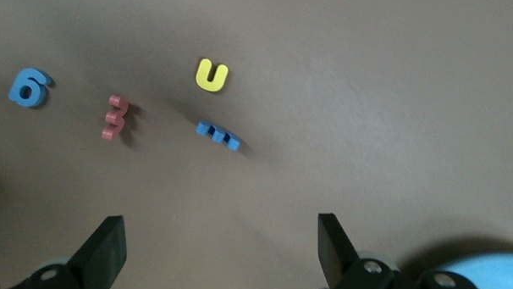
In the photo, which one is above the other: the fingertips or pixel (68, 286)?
the fingertips
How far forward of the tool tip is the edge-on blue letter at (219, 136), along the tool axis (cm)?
10 cm
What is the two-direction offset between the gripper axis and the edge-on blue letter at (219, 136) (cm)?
left 1 cm; up 2 cm
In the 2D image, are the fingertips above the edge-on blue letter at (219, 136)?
no
